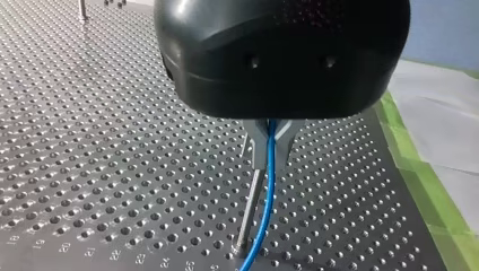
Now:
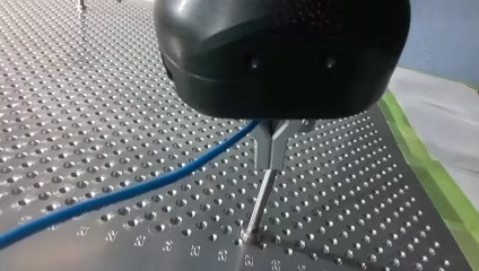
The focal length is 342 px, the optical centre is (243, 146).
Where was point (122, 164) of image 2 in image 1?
[124, 183]
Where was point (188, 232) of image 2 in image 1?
[183, 248]
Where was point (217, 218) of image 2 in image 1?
[210, 233]
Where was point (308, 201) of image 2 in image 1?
[296, 212]
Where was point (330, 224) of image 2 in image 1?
[316, 234]
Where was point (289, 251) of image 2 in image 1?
[276, 262]
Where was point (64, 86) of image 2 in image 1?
[70, 106]
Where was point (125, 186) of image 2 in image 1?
[127, 206]
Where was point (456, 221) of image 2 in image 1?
[439, 226]
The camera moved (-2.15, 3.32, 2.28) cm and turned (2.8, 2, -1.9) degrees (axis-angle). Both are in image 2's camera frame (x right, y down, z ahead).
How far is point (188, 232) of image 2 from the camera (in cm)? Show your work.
Same point in image 1: (183, 248)
Lens distortion: small
Corrected for the turn = (183, 248) rotated by (-2.8, -2, 1.9) degrees = (166, 265)
Disparity in y = 265 - 232 = 33 px
Pixels from centre = 265 - 146 = 119 px
Depth = (focal length * move down - pixels from centre * move ahead) / disparity = (342 * 3.32 - 119 * 2.28) / 33 = (1135.44 - 271.32) / 33 = 864.12 / 33 = 26.2 cm
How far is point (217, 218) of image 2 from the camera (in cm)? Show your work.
Same point in image 1: (210, 233)
Lens distortion: small
Corrected for the turn = (210, 233) rotated by (-2.8, -2, 1.9) degrees = (194, 250)
Disparity in y = 250 - 218 = 32 px
Pixels from centre = 250 - 146 = 104 px
Depth = (focal length * move down - pixels from centre * move ahead) / disparity = (342 * 3.32 - 104 * 2.28) / 32 = (1135.44 - 237.12) / 32 = 898.32 / 32 = 28.1 cm
